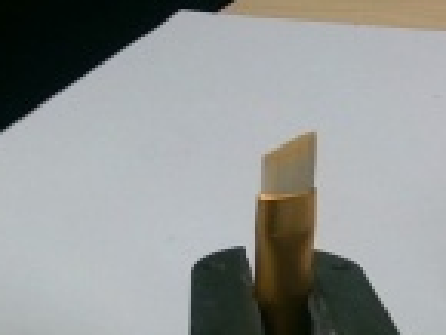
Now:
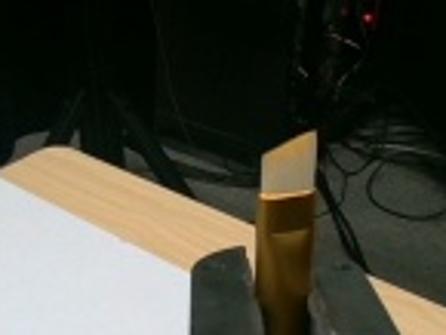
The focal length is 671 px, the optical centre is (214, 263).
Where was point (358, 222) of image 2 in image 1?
out of view
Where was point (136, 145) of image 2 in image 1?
hidden
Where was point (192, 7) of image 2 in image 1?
out of view
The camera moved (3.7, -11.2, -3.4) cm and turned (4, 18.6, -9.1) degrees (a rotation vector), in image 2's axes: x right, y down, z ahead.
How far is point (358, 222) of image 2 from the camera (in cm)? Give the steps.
Same point in image 1: out of view, so can't triangulate
Depth by eye ≈ 170.5 cm
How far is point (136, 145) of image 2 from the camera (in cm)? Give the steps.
Same point in image 1: hidden, so can't triangulate
Depth by eye ≈ 164.9 cm
